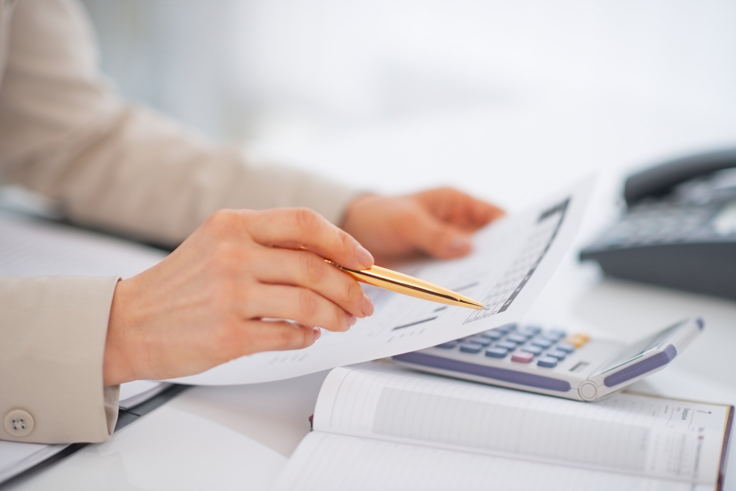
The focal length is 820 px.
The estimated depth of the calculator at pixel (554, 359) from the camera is 0.44 m.
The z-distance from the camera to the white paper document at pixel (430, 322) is 0.44 m.
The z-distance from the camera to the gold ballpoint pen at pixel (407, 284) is 0.42 m.
